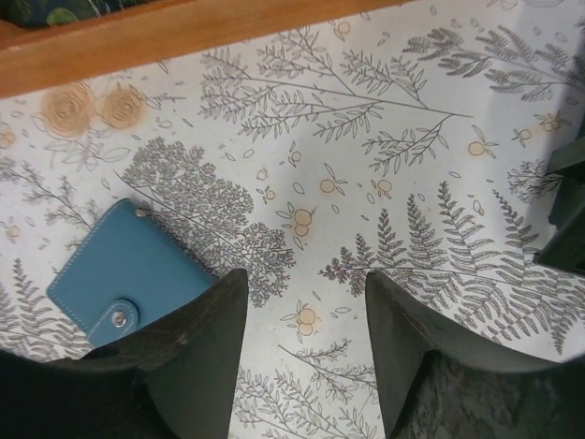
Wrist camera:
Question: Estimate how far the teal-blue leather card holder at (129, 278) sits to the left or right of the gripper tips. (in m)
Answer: left 0.107 meters

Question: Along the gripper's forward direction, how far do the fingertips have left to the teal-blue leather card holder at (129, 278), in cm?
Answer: 5.1 centimeters

